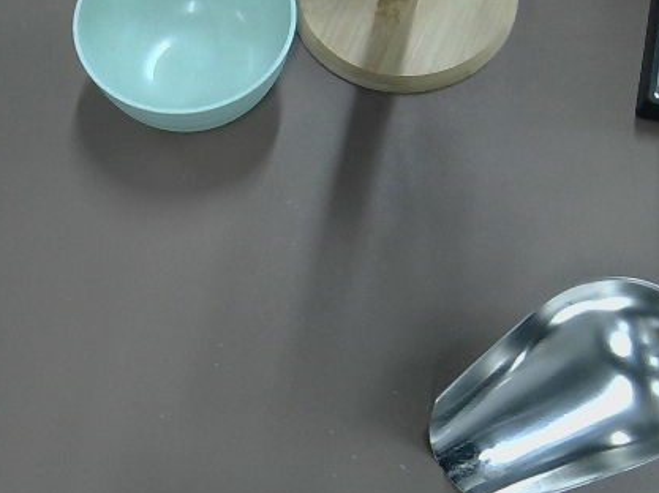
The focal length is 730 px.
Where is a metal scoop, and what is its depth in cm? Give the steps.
Position in the image: (576, 392)
Endpoints: (561, 294), (623, 472)
Size in pixels = sqrt((623 - 561)^2 + (472 - 294)^2) = 188 px
True size: about 9.8 cm
Depth = focal length * true size / size in pixels = 730 * 9.8 / 188 = 38.1 cm
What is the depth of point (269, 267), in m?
0.451
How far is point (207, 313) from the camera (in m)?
0.445
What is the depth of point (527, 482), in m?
0.387
